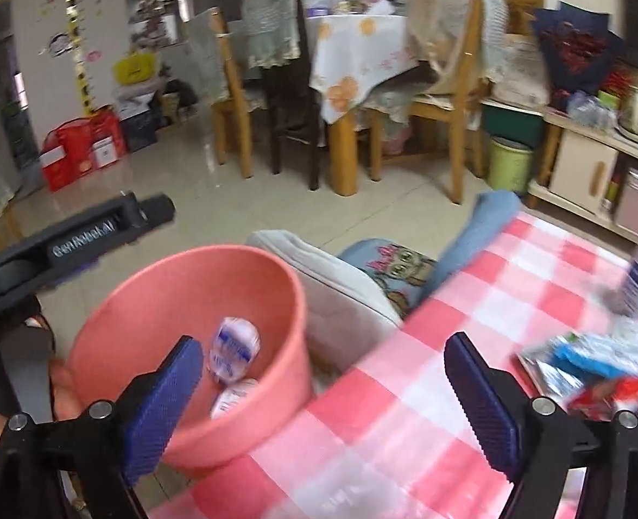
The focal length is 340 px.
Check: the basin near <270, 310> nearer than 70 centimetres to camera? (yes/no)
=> yes
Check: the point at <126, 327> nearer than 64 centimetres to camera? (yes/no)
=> yes
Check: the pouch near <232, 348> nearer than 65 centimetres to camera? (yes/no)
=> yes
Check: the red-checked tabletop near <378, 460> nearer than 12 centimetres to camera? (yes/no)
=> no
